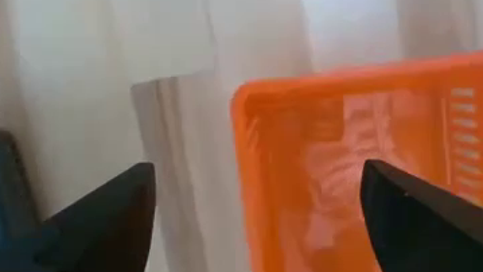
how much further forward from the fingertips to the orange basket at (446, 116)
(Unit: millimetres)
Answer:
96mm
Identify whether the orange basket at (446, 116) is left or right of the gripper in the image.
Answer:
right
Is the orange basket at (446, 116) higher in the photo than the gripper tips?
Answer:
yes
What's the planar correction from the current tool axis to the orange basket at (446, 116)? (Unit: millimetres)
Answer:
right: 97mm, down: 20mm
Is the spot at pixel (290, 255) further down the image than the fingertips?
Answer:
yes
